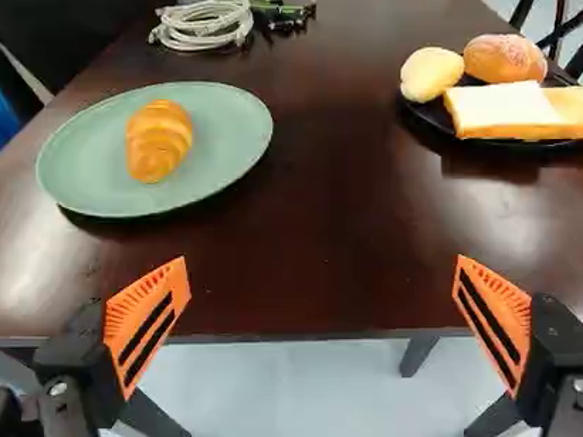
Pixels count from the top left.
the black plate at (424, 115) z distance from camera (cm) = 41.1
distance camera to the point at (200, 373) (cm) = 92.2
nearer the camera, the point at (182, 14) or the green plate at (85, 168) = green plate at (85, 168)
